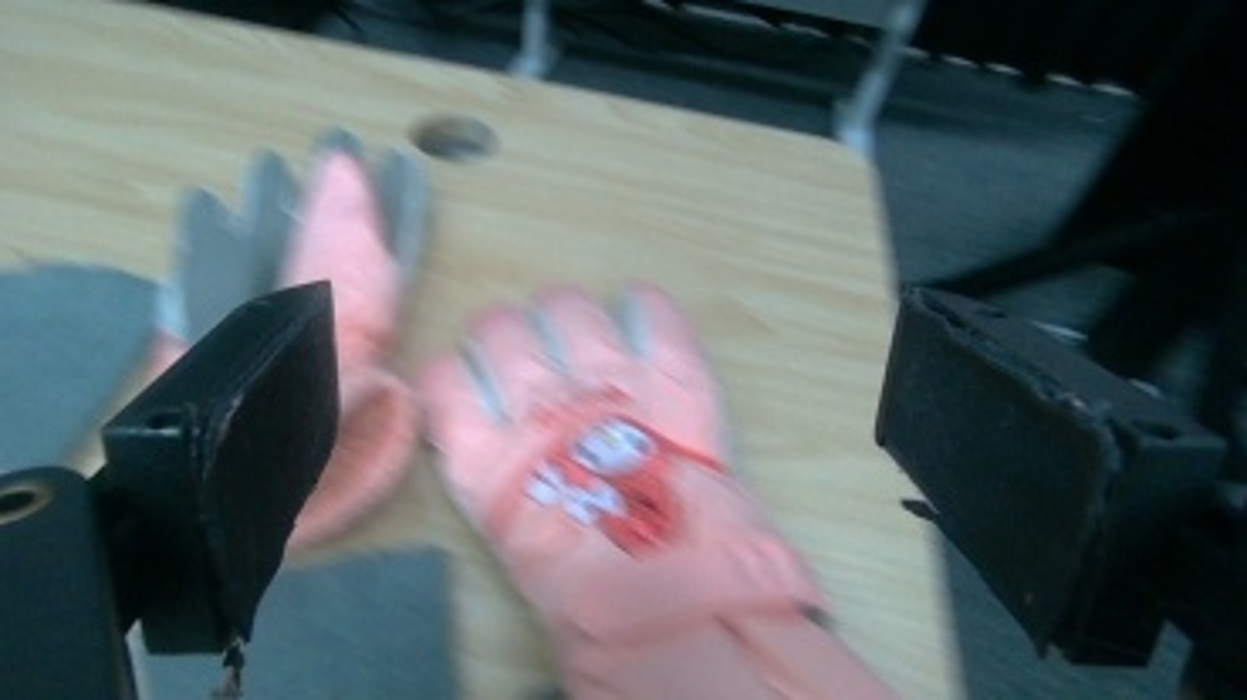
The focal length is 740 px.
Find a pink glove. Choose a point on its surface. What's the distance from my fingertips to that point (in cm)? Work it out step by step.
Where the fingertips would meet: at (594, 336), depth ≈ 11.2 cm
Pink glove: at (576, 404), depth ≈ 24.4 cm
Ahead = object depth - fingertip depth = 24.4 - 11.2 = 13.2 cm
Right of the fingertips ≈ 0.4 cm
Down from the fingertips ≈ 3.0 cm
Distance = sqrt(ahead^2 + right^2 + down^2) = sqrt(13.2^2 + 0.4^2 + 3.0^2) = 13.5 cm
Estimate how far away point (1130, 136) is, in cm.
103.0
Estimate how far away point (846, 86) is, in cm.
182.3
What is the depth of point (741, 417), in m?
0.306
